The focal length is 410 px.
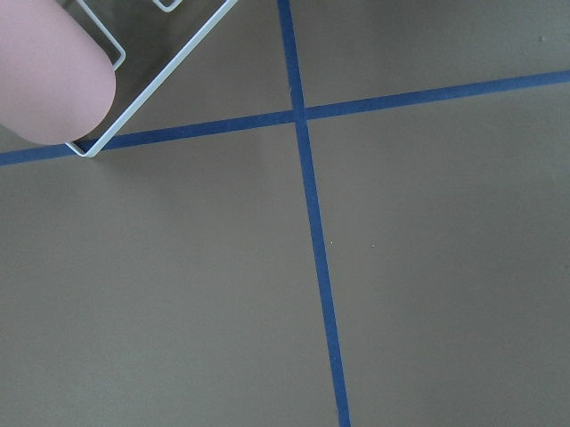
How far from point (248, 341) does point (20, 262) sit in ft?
0.642

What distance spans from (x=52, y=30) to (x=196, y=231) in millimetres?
172

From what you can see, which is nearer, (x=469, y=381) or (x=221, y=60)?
(x=221, y=60)

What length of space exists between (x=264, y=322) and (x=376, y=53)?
237 mm

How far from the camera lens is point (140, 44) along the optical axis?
32.3 centimetres

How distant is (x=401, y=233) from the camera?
34.3cm

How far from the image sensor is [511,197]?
0.344 metres

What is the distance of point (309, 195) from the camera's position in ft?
1.108

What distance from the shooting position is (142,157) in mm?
330

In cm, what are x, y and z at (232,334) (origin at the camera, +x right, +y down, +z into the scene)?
(-4.4, 9.8, 34.5)

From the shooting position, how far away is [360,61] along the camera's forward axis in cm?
33.1

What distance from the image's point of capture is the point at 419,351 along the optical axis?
1.155ft

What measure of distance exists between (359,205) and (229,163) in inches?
4.39

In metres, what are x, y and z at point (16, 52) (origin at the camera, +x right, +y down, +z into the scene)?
(-0.128, -0.078, 0.196)

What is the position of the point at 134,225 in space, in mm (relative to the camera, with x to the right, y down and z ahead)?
(-121, 8, 334)

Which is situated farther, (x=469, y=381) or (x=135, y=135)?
(x=469, y=381)

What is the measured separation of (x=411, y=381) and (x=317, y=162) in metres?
0.203

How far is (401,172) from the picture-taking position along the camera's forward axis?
0.339m

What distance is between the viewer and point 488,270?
1.144 feet

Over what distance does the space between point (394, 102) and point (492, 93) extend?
0.082 meters

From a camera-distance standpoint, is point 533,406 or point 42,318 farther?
point 533,406
